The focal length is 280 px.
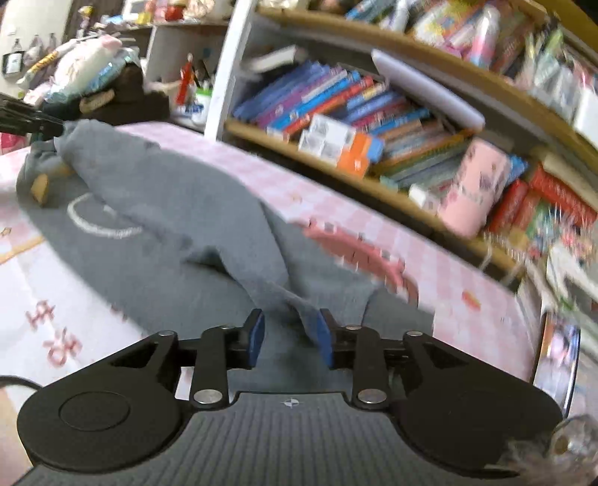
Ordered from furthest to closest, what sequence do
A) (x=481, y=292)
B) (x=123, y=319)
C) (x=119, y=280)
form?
(x=481, y=292)
(x=119, y=280)
(x=123, y=319)

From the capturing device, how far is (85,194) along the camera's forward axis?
269mm

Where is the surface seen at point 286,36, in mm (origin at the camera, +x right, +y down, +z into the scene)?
(-7, -539, 559)

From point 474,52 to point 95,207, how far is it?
0.639 metres

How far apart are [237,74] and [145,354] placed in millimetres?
618

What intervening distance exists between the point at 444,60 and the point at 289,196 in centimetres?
37.5

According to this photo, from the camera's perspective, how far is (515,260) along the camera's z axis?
0.408 metres

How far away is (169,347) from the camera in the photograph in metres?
0.076

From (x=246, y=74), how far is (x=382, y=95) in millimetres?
308

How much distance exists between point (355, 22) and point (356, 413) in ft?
1.845

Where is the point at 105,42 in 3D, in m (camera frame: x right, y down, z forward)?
(-0.469, -0.528, 0.443)

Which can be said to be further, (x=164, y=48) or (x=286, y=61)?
(x=164, y=48)

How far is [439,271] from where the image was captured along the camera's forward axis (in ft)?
1.227

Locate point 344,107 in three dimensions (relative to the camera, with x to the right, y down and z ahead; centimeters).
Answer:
(11.4, -29.2, 51.8)

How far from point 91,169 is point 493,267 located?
65.6 centimetres

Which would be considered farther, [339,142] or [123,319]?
[339,142]

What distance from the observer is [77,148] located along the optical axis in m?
0.270

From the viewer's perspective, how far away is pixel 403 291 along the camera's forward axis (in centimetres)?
30.4

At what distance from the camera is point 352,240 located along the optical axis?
0.373 meters

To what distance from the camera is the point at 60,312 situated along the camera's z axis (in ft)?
0.500

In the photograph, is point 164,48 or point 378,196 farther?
point 164,48

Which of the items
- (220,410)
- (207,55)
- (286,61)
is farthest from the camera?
(207,55)

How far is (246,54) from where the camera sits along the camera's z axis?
0.526 meters
